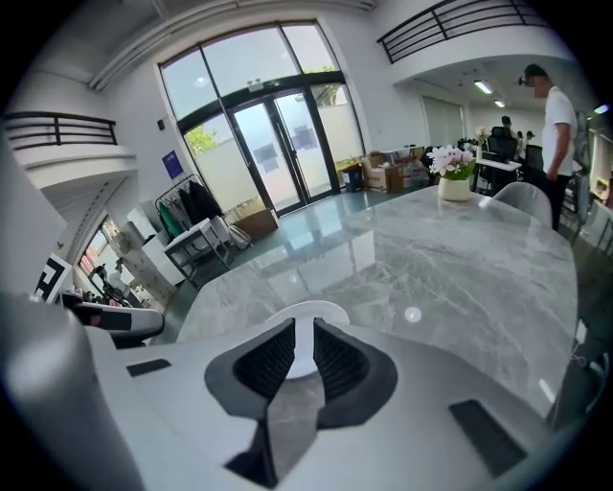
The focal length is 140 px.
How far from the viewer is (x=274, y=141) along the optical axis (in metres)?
2.37

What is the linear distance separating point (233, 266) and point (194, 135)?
8.345 feet

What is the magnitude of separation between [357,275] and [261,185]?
289.6 centimetres

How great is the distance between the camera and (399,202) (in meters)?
0.48

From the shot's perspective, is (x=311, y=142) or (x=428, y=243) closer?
(x=428, y=243)

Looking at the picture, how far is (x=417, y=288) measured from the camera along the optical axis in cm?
21.4

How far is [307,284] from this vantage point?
1.039ft

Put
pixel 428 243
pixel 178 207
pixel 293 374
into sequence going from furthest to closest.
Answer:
1. pixel 178 207
2. pixel 428 243
3. pixel 293 374

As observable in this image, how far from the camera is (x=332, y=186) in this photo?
3.01 meters

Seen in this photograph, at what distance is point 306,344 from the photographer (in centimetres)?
20.8

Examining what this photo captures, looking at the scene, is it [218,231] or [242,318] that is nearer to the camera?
[242,318]

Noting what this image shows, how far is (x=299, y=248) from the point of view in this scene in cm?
45.0

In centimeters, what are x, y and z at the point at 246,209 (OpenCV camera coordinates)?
(-122.3, -81.8, 282.1)

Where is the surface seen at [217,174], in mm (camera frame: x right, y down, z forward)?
(-1680, -1435, 2344)

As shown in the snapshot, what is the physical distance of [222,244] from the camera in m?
1.98

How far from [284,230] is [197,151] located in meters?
2.29

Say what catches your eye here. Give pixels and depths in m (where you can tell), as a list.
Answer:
- plate [307, 315]: 0.249 m
- person [556, 105]

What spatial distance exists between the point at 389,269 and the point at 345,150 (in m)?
3.36
